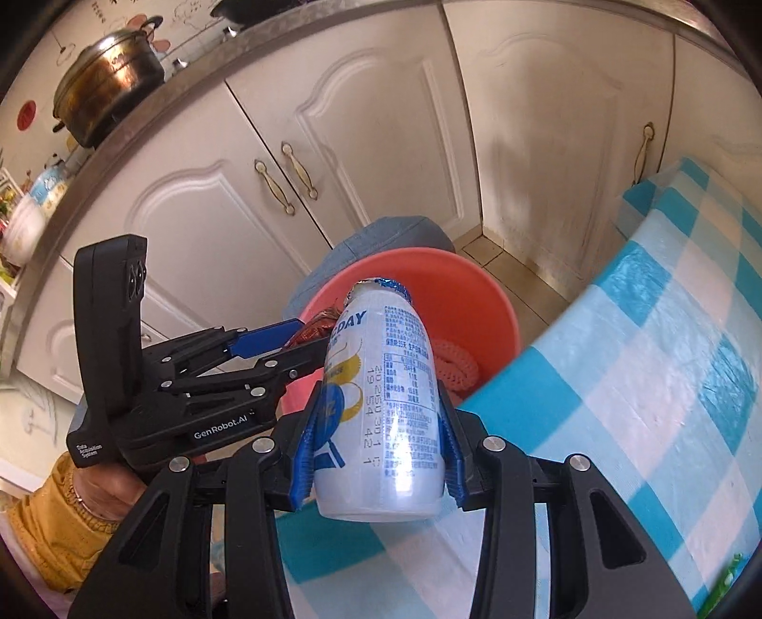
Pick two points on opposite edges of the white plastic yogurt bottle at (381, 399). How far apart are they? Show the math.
True size ≈ 3.8 cm
Opposite edges: (320, 399), (438, 399)
Apparent size = 438 − 320 = 118 px
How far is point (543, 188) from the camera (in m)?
0.494
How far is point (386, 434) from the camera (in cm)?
7.5
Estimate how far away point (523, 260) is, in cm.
75.3
